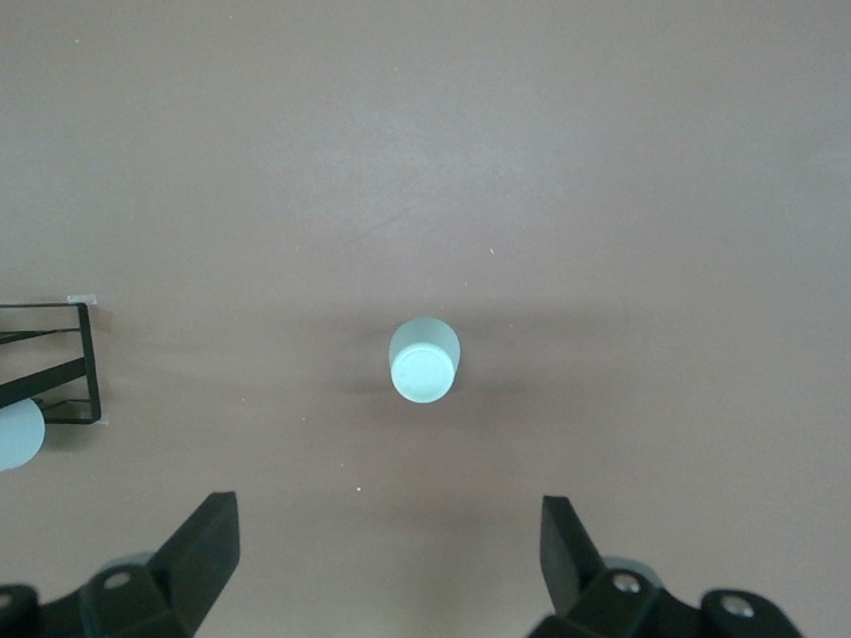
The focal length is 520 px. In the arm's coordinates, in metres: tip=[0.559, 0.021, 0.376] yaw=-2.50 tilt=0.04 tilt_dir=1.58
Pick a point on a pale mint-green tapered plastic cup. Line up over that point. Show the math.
Pale mint-green tapered plastic cup: pixel (423, 344)
Going straight down, the gripper lands at: (421, 337)
Gap right in the image ≈ 0.003 m
Gap up in the image ≈ -0.005 m
Image right, in the arm's axes = (cos(yaw), sin(yaw)) = (cos(-2.50), sin(-2.50)) = (-0.801, -0.598)
Image up, in the arm's axes = (-sin(yaw), cos(yaw)) = (0.598, -0.801)
Move = gap right * image right + gap up * image up = 0.003 * (-0.801, -0.598) + (-0.005) * (0.598, -0.801) = (-0.005, 0.002) m
New position = tip + move = (0.559, 0.021) + (-0.005, 0.002) = (0.554, 0.023) m
Length of the move = sqrt((-0.005)^2 + 0.002^2) = 0.005 m
Already lined up (within 0.02 m)? 0.005 < 0.02, so yes
